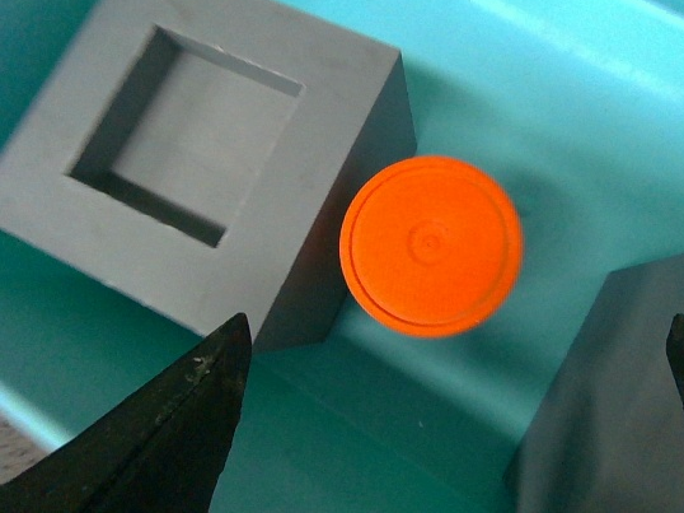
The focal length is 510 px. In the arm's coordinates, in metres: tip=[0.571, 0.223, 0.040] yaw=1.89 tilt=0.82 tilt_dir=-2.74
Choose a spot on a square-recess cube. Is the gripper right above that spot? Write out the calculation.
Square-recess cube: pixel (191, 157)
Spot straight below the gripper: (448, 333)
Gap right in the image: about -0.072 m
Gap up in the image: about 0.048 m
Image right, in the arm's axes = (cos(yaw), sin(yaw)) = (cos(1.89), sin(1.89)) = (-0.314, 0.949)
Image up, in the arm's axes = (-sin(yaw), cos(yaw)) = (-0.949, -0.314)
Move = gap right * image right + gap up * image up = -0.072 * (-0.314, 0.949) + 0.048 * (-0.949, -0.314) = (-0.023, -0.083) m
Target = tip + move = (0.571, 0.223) + (-0.023, -0.083) = (0.548, 0.140) m
Length of the move = sqrt((-0.023)^2 + (-0.083)^2) = 0.086 m
Lined up (within 0.02 m)? 0.086 >= 0.02, so no
